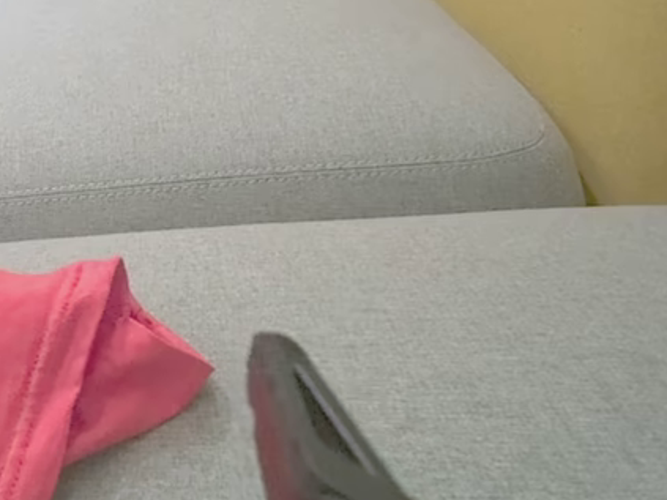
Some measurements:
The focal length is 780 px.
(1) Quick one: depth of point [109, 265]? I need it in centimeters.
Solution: Estimated at 26.5 centimeters.
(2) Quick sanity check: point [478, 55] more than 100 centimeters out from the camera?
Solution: no
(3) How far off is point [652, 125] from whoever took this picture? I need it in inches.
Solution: Maybe 23.7 inches.
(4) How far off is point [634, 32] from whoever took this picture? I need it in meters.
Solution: 0.605 meters from the camera.
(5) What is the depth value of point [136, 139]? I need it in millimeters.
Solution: It's roughly 556 millimeters from the lens.
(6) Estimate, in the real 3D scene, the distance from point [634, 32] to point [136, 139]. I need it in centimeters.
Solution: Estimated: 33.8 centimeters.
